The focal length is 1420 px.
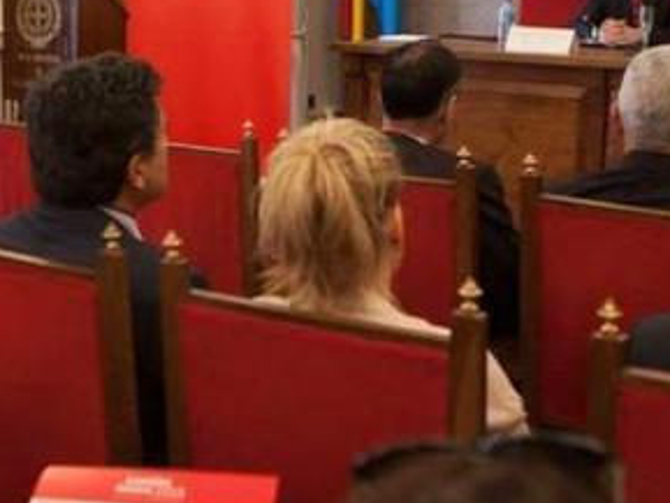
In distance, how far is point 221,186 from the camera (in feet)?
11.2

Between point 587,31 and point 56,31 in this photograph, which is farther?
point 587,31

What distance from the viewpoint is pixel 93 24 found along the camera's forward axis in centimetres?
574

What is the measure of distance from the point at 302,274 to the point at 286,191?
0.12 metres

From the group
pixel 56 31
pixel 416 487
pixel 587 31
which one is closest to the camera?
pixel 416 487

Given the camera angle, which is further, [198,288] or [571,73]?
[571,73]

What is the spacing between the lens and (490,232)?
10.1 ft

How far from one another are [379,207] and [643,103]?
3.74ft

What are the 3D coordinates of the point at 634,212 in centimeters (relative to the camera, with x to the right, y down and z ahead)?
(52, -7, 255)

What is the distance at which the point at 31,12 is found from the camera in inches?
232

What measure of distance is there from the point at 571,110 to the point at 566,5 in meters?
1.70

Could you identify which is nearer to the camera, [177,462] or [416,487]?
[416,487]

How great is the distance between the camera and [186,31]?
681 centimetres

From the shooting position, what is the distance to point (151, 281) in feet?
7.24

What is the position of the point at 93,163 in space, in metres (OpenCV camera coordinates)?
(-0.41, -0.15, 2.41)

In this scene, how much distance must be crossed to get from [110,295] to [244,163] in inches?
51.4

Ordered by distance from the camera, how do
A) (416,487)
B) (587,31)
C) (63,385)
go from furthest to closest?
(587,31) > (63,385) > (416,487)

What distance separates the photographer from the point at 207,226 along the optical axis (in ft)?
11.3

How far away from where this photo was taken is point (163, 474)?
156 cm

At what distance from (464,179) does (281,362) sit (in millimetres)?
1079

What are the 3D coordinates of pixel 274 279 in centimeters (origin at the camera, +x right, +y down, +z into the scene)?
(-9, 4, 211)

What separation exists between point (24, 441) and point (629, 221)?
1.12 m

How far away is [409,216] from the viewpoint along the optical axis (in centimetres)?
300
